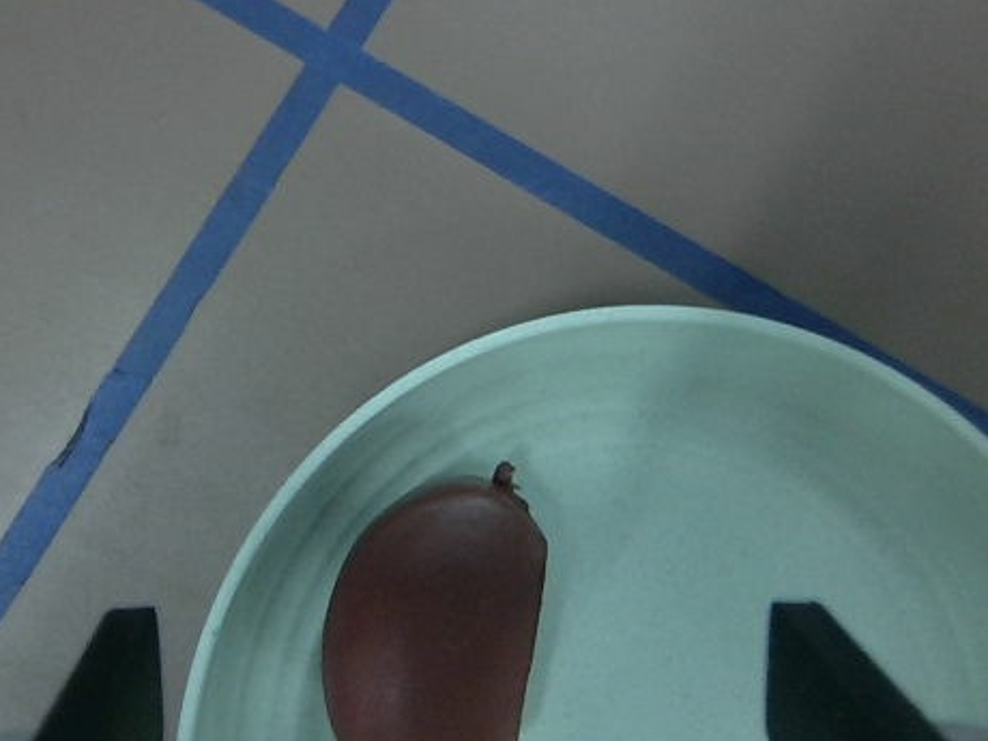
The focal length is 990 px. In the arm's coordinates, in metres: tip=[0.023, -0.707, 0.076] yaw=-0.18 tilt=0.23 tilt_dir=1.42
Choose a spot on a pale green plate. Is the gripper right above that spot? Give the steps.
Pale green plate: pixel (720, 462)
Spot straight below the gripper: (445, 591)
Error right in the image ≈ 0.066 m
Error up in the image ≈ 0.021 m
Image right, in the arm's axes = (cos(yaw), sin(yaw)) = (cos(-0.18), sin(-0.18)) = (0.984, -0.179)
Image up, in the arm's axes = (-sin(yaw), cos(yaw)) = (0.179, 0.984)
Move = error right × image right + error up × image up = 0.066 × (0.984, -0.179) + 0.021 × (0.179, 0.984) = (0.069, 0.009) m
Target = tip + move = (0.023, -0.707) + (0.069, 0.009) = (0.092, -0.698) m
Length of the move = √(0.069² + 0.009²) = 0.070 m
Lined up (within 0.02 m)? 0.070 ≥ 0.02, so no
